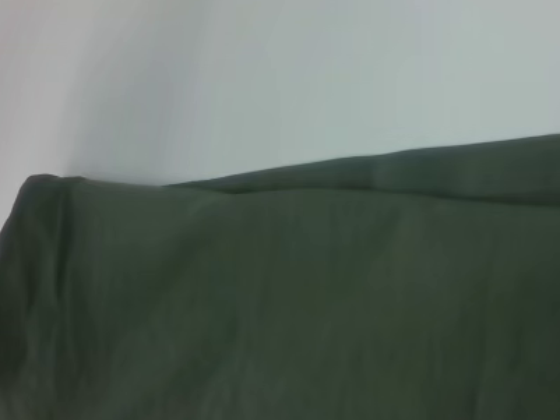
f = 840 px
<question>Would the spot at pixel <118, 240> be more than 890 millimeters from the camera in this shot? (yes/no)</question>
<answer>no</answer>
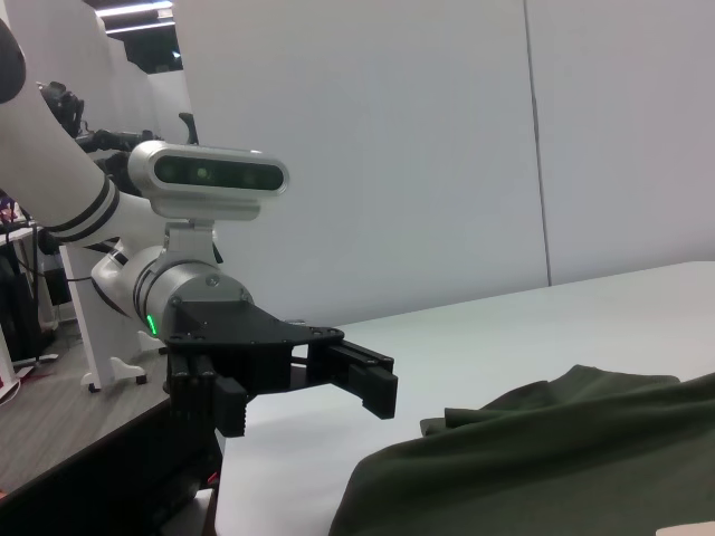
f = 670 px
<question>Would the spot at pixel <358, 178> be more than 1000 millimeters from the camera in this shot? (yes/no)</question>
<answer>no</answer>
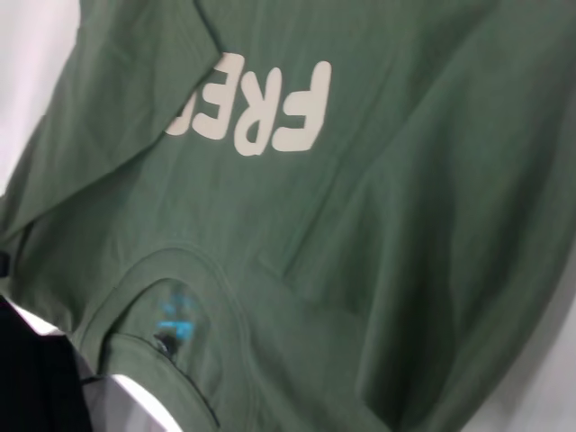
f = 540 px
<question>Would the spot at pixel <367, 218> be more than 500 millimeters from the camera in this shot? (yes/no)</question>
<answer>no</answer>
